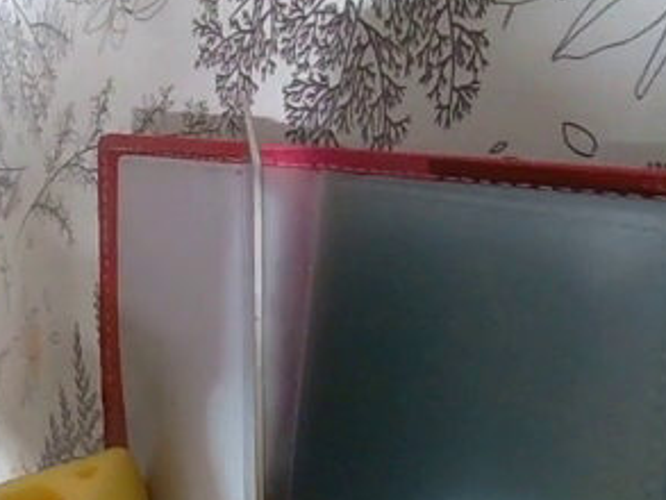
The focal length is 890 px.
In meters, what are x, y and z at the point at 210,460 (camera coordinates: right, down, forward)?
(-0.022, 0.037, 0.158)

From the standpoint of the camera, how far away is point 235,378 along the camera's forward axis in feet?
0.492

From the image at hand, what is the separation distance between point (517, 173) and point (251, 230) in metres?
0.050

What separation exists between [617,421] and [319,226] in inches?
2.15

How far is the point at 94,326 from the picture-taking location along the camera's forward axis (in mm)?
221

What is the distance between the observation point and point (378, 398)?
0.121 m

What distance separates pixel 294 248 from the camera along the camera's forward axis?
0.447 ft

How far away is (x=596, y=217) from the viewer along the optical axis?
0.298ft

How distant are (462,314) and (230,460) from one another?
6.4 centimetres

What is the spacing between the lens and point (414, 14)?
127 mm

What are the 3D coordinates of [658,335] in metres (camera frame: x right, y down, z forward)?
(0.030, 0.008, 0.085)

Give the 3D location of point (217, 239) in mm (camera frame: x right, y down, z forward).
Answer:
(-20, -2, 151)

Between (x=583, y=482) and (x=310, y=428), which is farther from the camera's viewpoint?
(x=310, y=428)

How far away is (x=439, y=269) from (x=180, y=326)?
7.1 cm

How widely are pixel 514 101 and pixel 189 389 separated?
0.084 meters

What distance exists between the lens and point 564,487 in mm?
95

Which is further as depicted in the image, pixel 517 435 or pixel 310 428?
pixel 310 428

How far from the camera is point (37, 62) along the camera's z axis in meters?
0.256

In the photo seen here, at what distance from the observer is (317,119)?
0.146 metres

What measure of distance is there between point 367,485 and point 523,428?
32mm

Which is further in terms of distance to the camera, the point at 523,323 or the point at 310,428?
the point at 310,428
